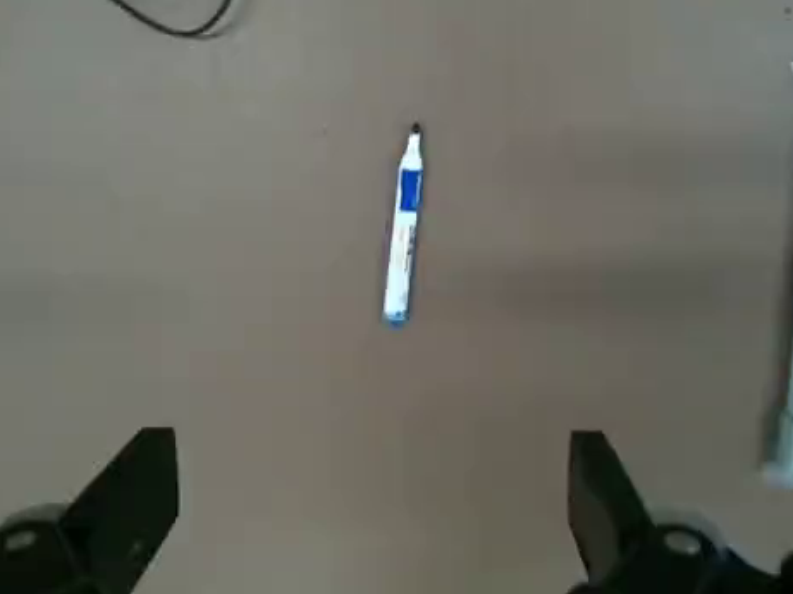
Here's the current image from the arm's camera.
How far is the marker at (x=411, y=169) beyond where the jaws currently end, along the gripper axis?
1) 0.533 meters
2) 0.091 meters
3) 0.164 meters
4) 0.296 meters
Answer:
4
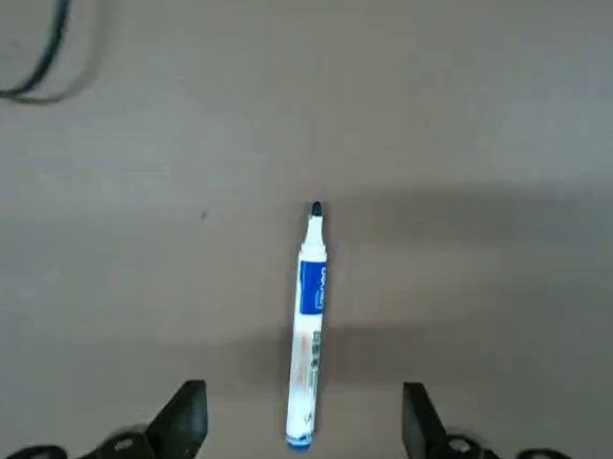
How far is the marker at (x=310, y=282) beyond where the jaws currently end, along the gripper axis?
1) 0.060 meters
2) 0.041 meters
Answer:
1
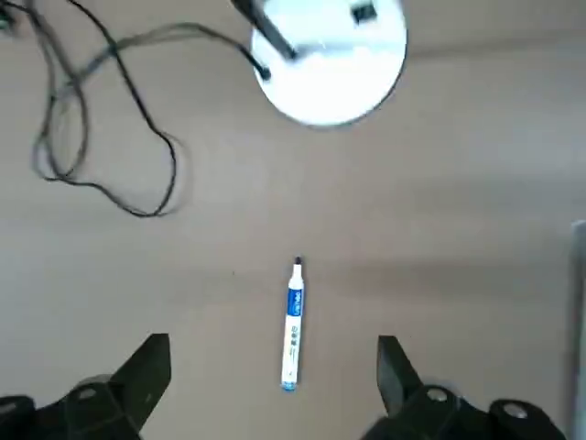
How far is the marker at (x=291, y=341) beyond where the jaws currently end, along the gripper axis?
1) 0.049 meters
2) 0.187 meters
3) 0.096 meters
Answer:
2
